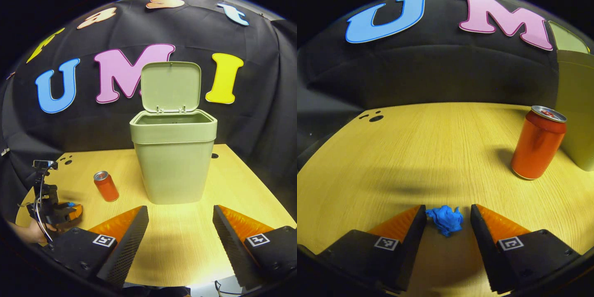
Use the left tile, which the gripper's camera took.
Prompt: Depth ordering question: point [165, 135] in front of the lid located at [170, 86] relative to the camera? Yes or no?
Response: Yes

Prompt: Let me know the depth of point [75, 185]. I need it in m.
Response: The camera is 0.523 m from point [75, 185].

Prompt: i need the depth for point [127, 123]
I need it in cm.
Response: It's 64.8 cm away.

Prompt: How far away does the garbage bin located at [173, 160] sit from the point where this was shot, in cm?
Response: Estimated at 28.4 cm.

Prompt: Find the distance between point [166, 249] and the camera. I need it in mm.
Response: 226 mm.

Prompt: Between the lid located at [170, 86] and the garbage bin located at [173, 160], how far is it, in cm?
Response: Around 26.5 cm, point to point.

